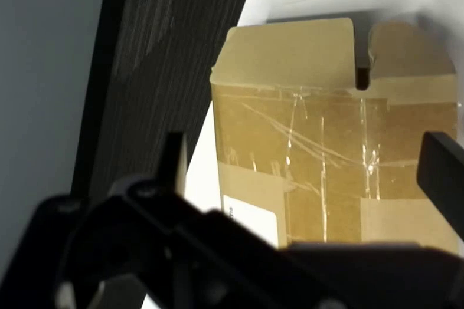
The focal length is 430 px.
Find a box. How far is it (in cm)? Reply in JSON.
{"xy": [335, 138], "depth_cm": 21.4}
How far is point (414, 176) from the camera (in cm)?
20.1
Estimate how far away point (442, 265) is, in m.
0.09
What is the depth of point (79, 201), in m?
0.11
